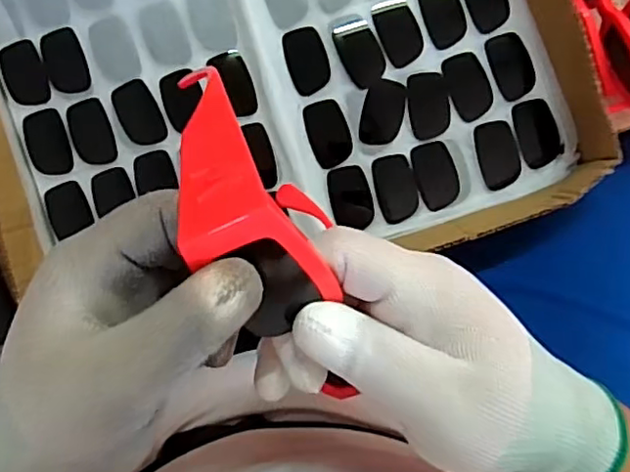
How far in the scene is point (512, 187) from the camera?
0.456 meters

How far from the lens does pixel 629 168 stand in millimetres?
461

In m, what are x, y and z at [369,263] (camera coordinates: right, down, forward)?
(0.020, 0.009, 0.230)

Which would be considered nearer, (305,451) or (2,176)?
(305,451)

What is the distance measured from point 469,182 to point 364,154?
0.081 meters

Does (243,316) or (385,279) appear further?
(385,279)

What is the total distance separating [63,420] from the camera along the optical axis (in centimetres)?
19.5

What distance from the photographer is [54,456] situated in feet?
0.647

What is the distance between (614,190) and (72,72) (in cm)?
41.2

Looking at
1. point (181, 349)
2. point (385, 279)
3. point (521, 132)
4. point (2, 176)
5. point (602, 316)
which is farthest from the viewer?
point (521, 132)

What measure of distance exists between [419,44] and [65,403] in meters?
0.354

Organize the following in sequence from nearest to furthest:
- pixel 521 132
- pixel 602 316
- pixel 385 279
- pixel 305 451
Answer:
pixel 385 279 → pixel 305 451 → pixel 602 316 → pixel 521 132

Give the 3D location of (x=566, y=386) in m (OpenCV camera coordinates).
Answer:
(0.100, 0.059, 0.255)

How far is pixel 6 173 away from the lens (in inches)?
16.26

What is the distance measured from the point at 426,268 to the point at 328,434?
0.481ft

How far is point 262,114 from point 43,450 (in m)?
0.299

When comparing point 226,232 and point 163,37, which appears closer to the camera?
point 226,232

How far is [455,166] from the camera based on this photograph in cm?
45.4

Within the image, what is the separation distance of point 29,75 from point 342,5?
24.2cm

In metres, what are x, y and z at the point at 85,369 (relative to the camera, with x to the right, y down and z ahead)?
(-0.073, 0.042, 0.196)

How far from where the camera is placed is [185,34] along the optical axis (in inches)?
17.19

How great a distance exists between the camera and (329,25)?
1.442 feet

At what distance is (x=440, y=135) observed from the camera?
1.483 ft
